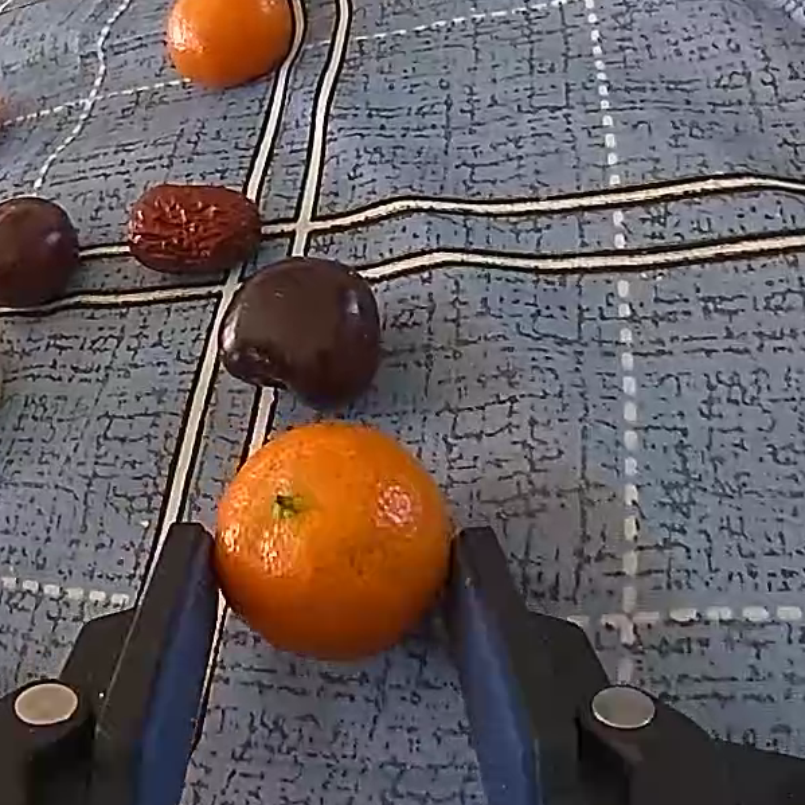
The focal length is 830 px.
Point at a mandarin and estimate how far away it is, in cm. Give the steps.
Pixel: (332, 524)
Opposite edges: (249, 624), (414, 458)
Span in the image = sqrt((414 - 249)^2 + (624 - 458)^2) = 234 px
Physical span ≈ 3.2 cm
Depth = focal length * physical span / span in the image = 830 * 3.2 / 234 = 11.4 cm
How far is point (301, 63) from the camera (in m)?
0.220
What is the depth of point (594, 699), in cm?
7.6
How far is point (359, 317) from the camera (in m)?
0.146
